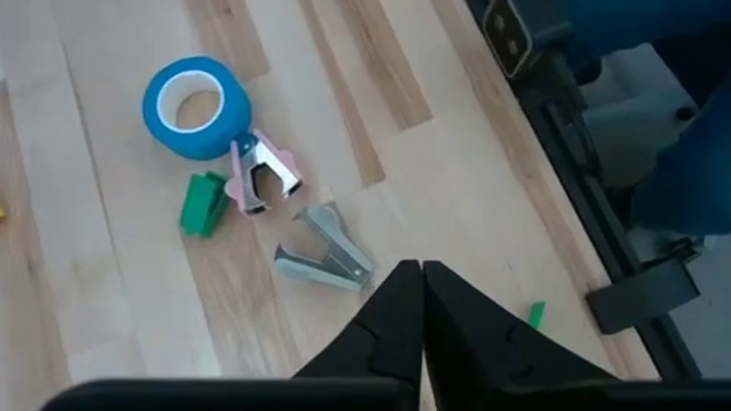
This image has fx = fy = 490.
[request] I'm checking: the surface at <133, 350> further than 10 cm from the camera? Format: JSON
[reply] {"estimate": true}
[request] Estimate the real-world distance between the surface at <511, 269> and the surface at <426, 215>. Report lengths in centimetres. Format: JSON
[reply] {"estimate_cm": 6.0}
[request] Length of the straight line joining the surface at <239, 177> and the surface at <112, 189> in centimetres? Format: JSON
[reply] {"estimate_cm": 9.3}
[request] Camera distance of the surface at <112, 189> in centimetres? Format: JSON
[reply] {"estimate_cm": 32.0}
